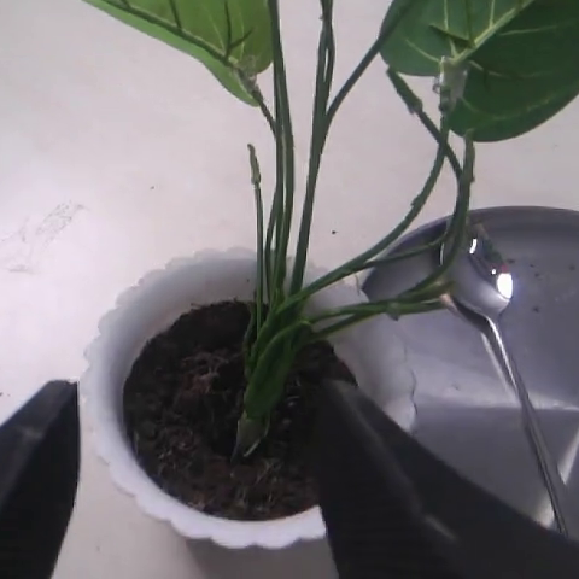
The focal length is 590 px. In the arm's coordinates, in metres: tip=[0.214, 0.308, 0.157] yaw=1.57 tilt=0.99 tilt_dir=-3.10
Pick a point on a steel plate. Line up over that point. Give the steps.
Steel plate: pixel (543, 253)
Spot straight below the gripper: (211, 532)
Gap right in the picture ≈ 0.197 m
Gap up in the picture ≈ 0.175 m
Picture right, in the arm's axes = (cos(yaw), sin(yaw)) = (cos(1.57), sin(1.57)) = (0.001, 1.000)
Picture up, in the arm's axes = (-sin(yaw), cos(yaw)) = (-1.000, 0.001)
Move = gap right × picture right + gap up × picture up = 0.197 × (0.001, 1.000) + 0.175 × (-1.000, 0.001) = (-0.175, 0.197) m
New position = tip + move = (0.214, 0.308) + (-0.175, 0.197) = (0.039, 0.505) m
Length of the move = √((-0.175)² + 0.197²) = 0.264 m
Lined up before the move (within 0.02 m)? 0.264 ≥ 0.02, so no
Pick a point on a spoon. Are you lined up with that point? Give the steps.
Spoon: pixel (489, 284)
Spot straight below the gripper: (211, 532)
Gap right in the picture ≈ 0.158 m
Gap up in the picture ≈ 0.153 m
Picture right, in the arm's axes = (cos(yaw), sin(yaw)) = (cos(1.57), sin(1.57)) = (0.001, 1.000)
Picture up, in the arm's axes = (-sin(yaw), cos(yaw)) = (-1.000, 0.001)
Move = gap right × picture right + gap up × picture up = 0.158 × (0.001, 1.000) + 0.153 × (-1.000, 0.001) = (-0.153, 0.158) m
New position = tip + move = (0.214, 0.308) + (-0.153, 0.158) = (0.061, 0.466) m
Length of the move = √((-0.153)² + 0.158²) = 0.220 m
Lined up (within 0.02 m)? 0.220 ≥ 0.02, so no
